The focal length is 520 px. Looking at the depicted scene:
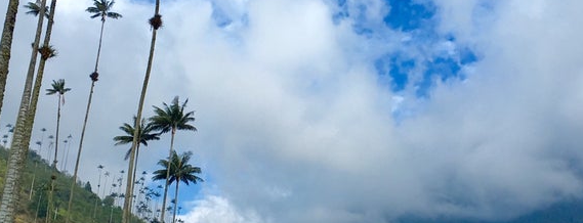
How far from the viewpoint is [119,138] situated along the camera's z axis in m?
49.1

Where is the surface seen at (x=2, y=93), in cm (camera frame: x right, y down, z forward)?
(-792, -49, 1399)

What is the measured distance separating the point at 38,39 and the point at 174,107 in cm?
2861

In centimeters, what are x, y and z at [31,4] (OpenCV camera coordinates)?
(-1735, -706, 3398)

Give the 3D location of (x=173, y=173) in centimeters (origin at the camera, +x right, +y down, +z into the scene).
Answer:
(-1435, 737, 6132)

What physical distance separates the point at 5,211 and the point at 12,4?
9477 mm

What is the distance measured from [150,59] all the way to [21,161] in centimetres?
1604

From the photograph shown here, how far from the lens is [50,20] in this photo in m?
25.2

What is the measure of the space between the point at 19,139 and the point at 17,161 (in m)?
0.79

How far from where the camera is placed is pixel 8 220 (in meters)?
21.1

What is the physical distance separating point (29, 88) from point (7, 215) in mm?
5256

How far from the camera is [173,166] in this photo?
2411 inches

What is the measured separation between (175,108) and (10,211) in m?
31.3

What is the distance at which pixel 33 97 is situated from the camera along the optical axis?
968 inches

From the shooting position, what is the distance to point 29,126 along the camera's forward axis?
2463cm

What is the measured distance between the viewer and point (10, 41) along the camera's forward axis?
14324 millimetres

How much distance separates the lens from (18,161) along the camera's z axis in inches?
754

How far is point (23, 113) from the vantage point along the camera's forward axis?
19651mm
